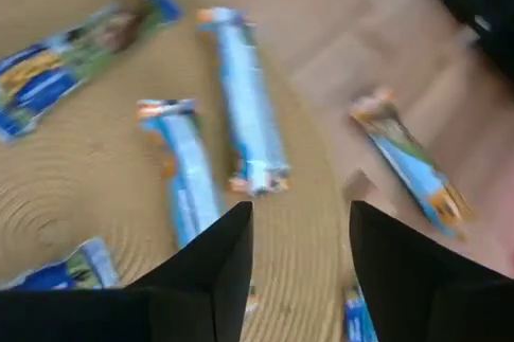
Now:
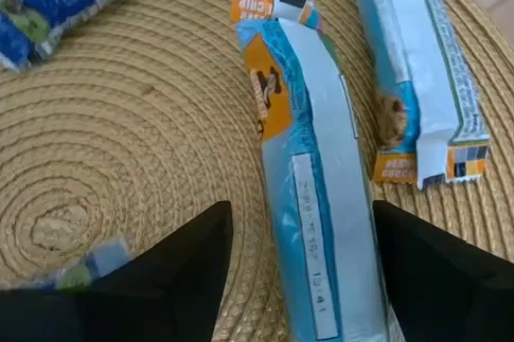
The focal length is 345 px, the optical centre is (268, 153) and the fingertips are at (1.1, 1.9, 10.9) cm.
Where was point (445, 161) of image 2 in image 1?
[264, 180]
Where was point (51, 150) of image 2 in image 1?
[40, 189]
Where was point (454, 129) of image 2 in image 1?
[266, 164]
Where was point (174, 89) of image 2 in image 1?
[111, 147]
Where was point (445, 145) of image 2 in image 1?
[263, 172]
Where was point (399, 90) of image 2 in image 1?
[238, 147]
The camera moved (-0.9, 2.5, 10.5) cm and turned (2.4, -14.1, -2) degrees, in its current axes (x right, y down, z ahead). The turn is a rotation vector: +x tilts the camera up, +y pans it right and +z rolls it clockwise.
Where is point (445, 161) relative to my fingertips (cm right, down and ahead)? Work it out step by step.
Match in image 1: (264, 180)
Lens distortion: small
With the camera's turn undone = (264, 180) rotated by (-2.4, 14.1, 2) degrees = (349, 197)
Disparity in x = 349 - 445 = -96 px
Pixels from centre = 349 - 268 = 81 px
Depth = (focal length * move right - pixels from centre * move ahead) / disparity = (345 * (-0.9) - 81 * 10.5) / (-96) = (-310.5 - 850.5) / (-96) = -1161 / (-96) = 12.1 cm
Right of the camera = (x - centre x) * depth / focal length = (445 - 268) * 12.1 / 345 = 6.2 cm
Down from the camera = (y - centre y) * depth / focal length = (161 - 153) * 12.1 / 345 = 0.3 cm
Offset = (right, down, depth) - fingertips = (6.2, 0.3, 12.1) - (1.1, 1.9, 10.9) = (5.1, -1.6, 1.2) cm
Between the fingers? no
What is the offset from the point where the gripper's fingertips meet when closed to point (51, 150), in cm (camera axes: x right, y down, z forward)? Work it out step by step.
Match in image 1: (40, 189)
Lens distortion: small
With the camera's turn undone = (40, 189) rotated by (-2.4, 14.1, 2) degrees = (145, 193)
Disparity in x = 145 - 51 = 94 px
Pixels from centre = 145 - 268 = -123 px
Depth = (focal length * move right - pixels from centre * move ahead) / disparity = (345 * (-0.9) - (-123) * 10.5) / 94 = (-310.5 - (-1291.5)) / 94 = 981 / 94 = 10.4 cm
Right of the camera = (x - centre x) * depth / focal length = (51 - 268) * 10.4 / 345 = -6.5 cm
Down from the camera = (y - centre y) * depth / focal length = (150 - 153) * 10.4 / 345 = -0.1 cm
Offset = (right, down, depth) - fingertips = (-6.5, -0.1, 10.4) - (1.1, 1.9, 10.9) = (-7.6, -2.0, -0.5) cm
Between the fingers? no
